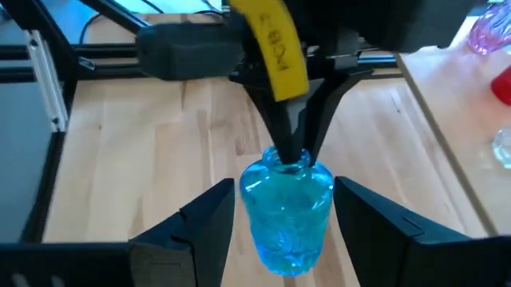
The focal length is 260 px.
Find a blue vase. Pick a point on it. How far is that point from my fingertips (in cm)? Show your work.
Where the fingertips would meet: at (285, 187), depth: about 10.9 cm
Blue vase: at (286, 190), depth: about 17.2 cm
Ahead = object depth - fingertip depth = 17.2 - 10.9 = 6.3 cm
Right of the fingertips: about 0.7 cm
Down from the fingertips: about 1.2 cm
Straight-line distance = sqrt(ahead^2 + right^2 + down^2) = sqrt(6.3^2 + 0.7^2 + 1.2^2) = 6.5 cm
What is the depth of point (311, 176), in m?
0.180
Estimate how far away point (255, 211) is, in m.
0.174
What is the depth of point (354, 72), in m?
0.157
